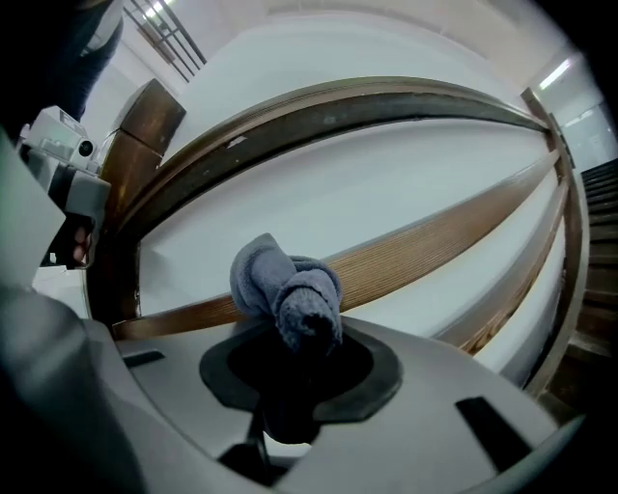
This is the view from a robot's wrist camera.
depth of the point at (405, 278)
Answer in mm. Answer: 119
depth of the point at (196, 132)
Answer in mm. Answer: 229
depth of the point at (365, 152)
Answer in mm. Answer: 199
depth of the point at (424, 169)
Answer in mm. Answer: 190
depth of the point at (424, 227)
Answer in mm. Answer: 115
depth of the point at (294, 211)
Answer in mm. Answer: 207
